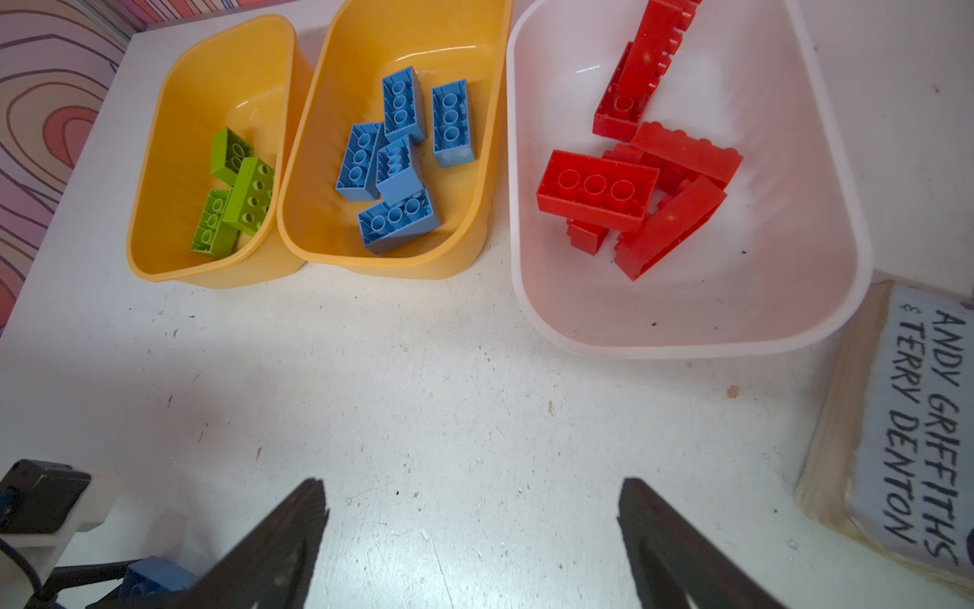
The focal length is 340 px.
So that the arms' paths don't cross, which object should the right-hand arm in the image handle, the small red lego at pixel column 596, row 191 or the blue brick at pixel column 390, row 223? The small red lego
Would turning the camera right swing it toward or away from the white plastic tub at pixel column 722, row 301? Toward
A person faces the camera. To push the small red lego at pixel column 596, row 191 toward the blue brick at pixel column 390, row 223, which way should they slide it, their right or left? Right
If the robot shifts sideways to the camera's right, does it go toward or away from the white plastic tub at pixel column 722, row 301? Toward
